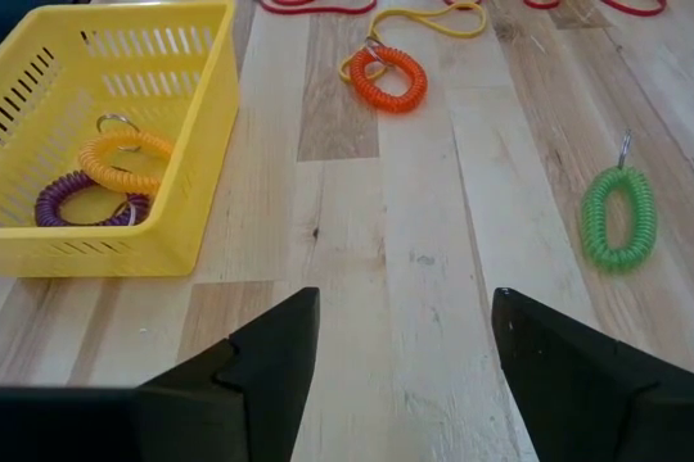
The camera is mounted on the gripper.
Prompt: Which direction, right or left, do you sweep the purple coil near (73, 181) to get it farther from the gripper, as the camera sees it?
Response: left

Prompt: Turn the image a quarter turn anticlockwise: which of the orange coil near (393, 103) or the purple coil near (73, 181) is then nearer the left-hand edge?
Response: the orange coil

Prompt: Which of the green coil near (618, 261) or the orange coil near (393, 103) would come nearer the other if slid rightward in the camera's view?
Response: the orange coil

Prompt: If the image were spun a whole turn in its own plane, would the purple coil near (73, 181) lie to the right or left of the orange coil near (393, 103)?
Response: left

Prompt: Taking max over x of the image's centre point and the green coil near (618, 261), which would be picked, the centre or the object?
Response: the object

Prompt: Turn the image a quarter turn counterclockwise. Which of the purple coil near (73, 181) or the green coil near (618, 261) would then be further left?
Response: the purple coil

